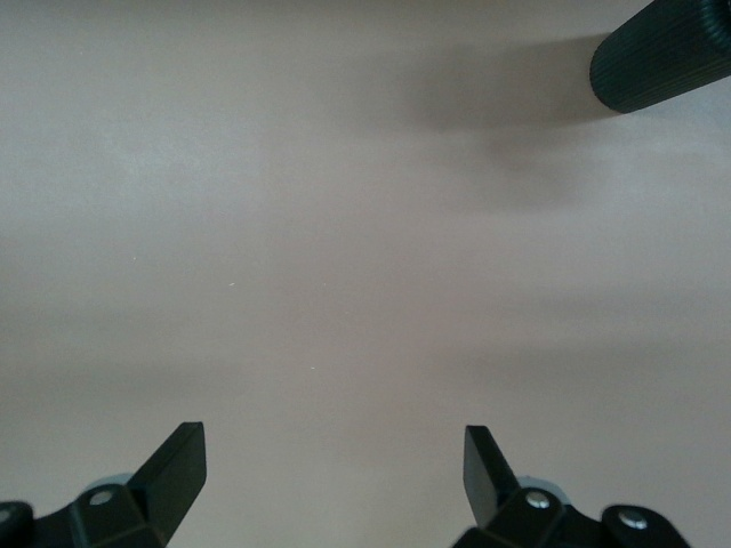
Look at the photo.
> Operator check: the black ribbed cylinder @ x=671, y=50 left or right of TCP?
right
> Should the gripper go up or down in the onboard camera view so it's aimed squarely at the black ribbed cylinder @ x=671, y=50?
up
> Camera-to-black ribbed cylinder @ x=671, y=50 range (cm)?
38.0
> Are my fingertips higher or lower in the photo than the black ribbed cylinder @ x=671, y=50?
lower
